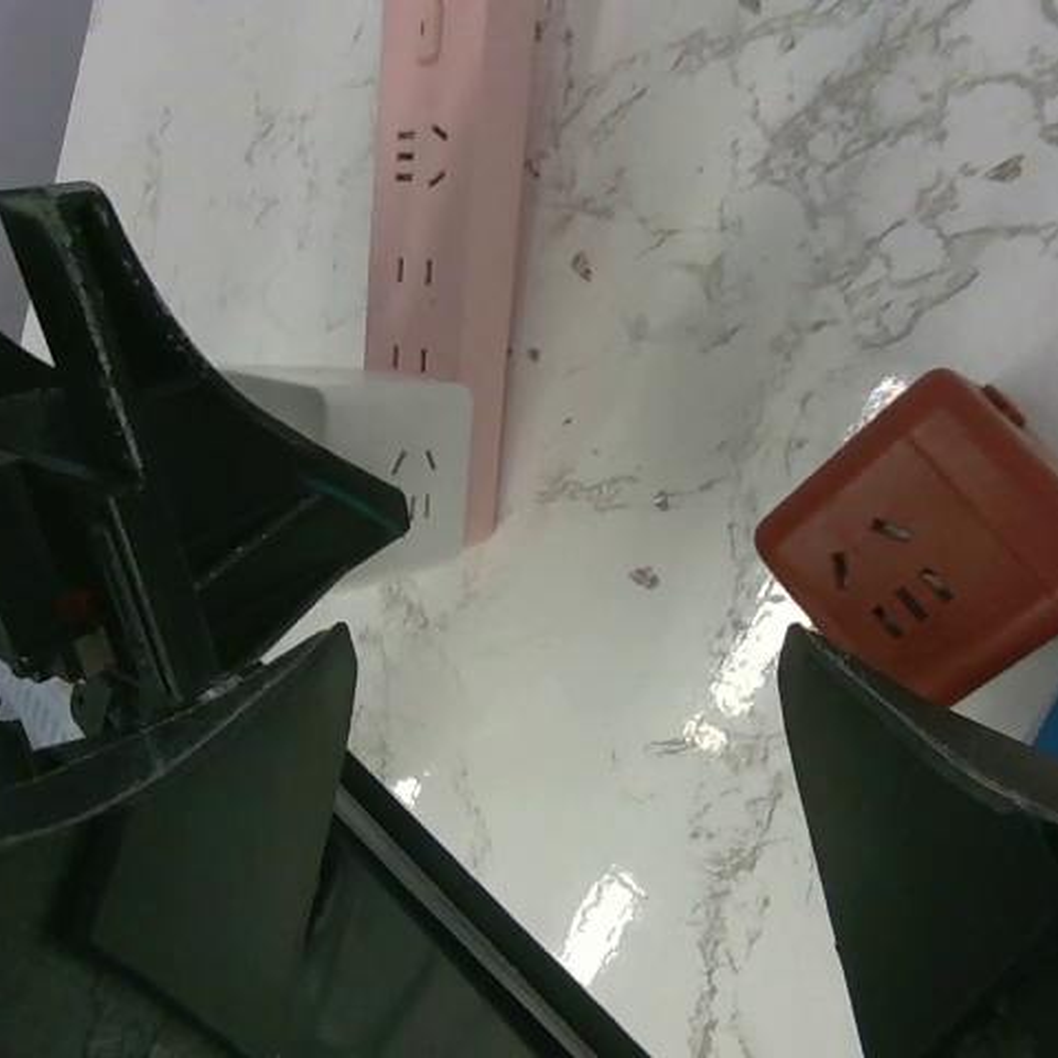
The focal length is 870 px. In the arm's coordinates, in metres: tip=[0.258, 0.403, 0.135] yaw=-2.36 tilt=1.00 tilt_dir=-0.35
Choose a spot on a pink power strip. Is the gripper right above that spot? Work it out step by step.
Pink power strip: pixel (455, 78)
Where the gripper would land: (797, 601)
Gap right in the picture ≈ -0.085 m
Gap up in the picture ≈ 0.156 m
Picture right, in the arm's axes = (cos(yaw), sin(yaw)) = (cos(-2.36), sin(-2.36)) = (-0.710, -0.704)
Picture up, in the arm's axes = (-sin(yaw), cos(yaw)) = (0.704, -0.710)
Move = gap right × picture right + gap up × picture up = -0.085 × (-0.710, -0.704) + 0.156 × (0.704, -0.710) = (0.170, -0.051) m
Target = tip + move = (0.258, 0.403) + (0.170, -0.051) = (0.428, 0.352) m
Length of the move = √(0.170² + (-0.051)²) = 0.177 m
Lined up (within 0.02 m)? 0.177 ≥ 0.02, so no
